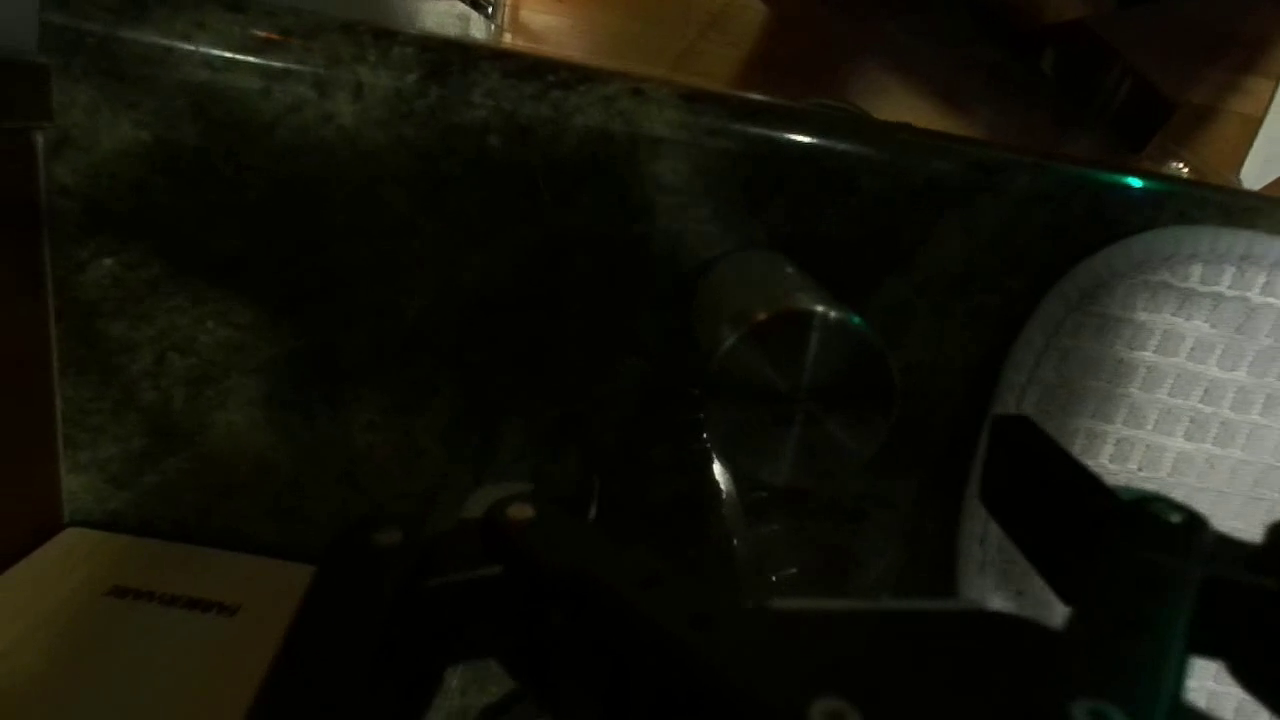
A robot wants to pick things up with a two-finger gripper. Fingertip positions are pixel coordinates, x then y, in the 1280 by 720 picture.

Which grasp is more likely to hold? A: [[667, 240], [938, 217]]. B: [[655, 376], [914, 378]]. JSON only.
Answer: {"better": "B", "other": "slips"}

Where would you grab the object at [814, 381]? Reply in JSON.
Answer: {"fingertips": [[664, 418], [898, 307]]}

